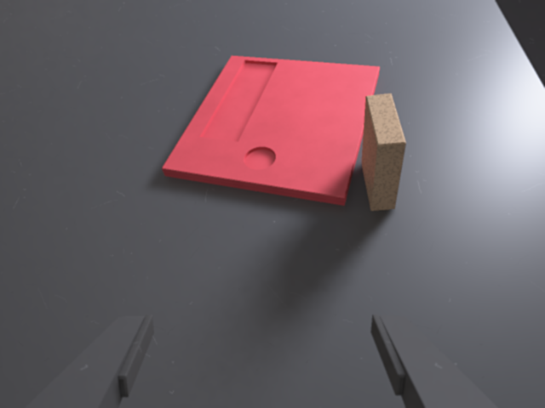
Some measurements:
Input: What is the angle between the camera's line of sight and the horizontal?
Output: 51°
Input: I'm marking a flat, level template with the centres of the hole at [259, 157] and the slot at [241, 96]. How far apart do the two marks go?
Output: 8cm
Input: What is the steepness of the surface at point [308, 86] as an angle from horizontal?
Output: 0°
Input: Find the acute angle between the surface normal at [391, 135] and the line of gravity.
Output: 0°
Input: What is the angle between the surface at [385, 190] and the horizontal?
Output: 90°
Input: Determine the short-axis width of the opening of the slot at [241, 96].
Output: 3cm
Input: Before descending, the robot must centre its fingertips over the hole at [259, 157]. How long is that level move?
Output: 19cm
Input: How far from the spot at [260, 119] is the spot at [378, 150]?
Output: 14cm
